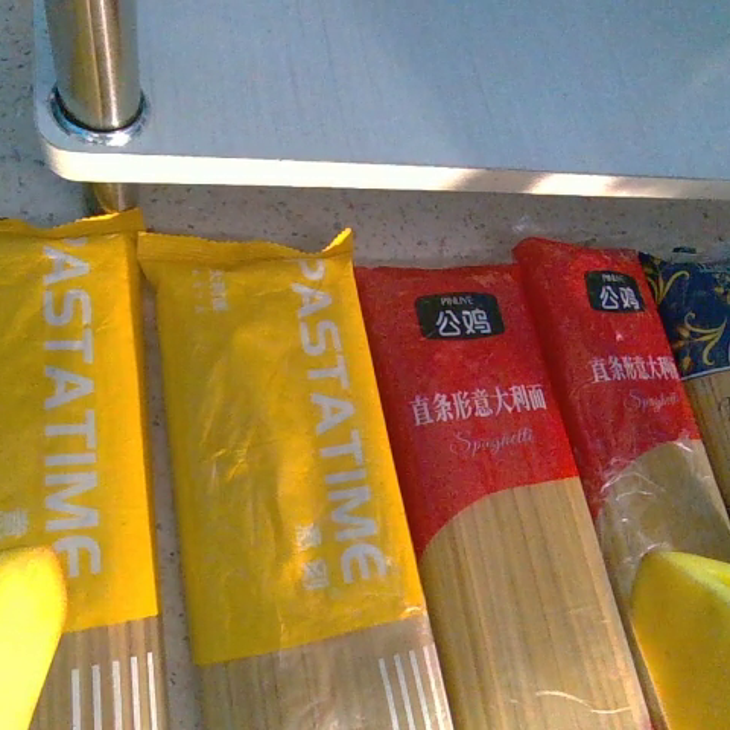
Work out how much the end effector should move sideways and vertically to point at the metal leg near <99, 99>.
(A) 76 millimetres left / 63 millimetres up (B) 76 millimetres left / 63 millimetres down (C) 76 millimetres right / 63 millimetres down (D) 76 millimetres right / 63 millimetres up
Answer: (A) 76 millimetres left / 63 millimetres up
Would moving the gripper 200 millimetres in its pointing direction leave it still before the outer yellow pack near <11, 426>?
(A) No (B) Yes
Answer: (A) No
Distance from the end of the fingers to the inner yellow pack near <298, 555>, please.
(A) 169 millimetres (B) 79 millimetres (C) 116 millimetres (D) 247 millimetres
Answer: (C) 116 millimetres
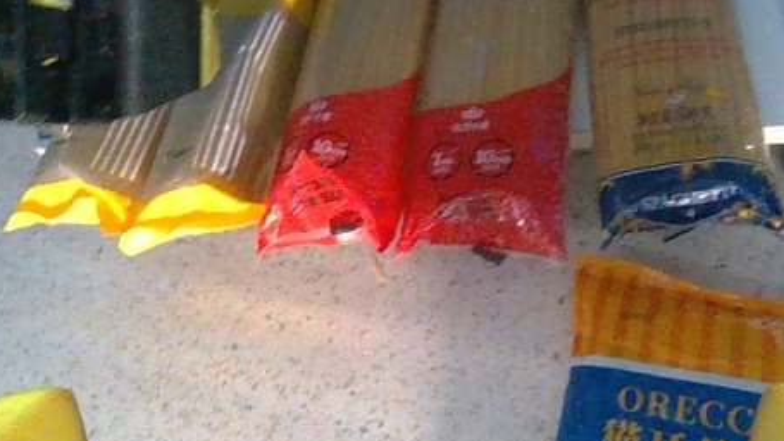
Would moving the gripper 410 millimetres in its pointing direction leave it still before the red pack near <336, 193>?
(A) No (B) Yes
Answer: (A) No
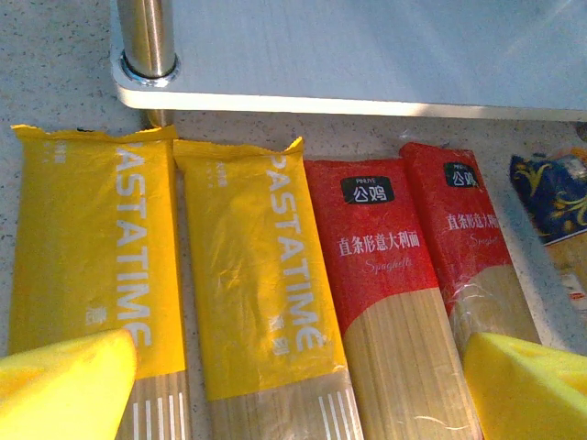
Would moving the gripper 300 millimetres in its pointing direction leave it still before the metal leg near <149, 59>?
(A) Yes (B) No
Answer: (B) No
